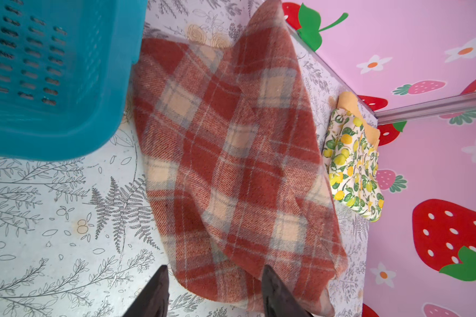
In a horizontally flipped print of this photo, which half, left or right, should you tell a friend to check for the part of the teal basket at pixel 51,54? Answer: right
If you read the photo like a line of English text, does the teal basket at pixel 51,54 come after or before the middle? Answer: before
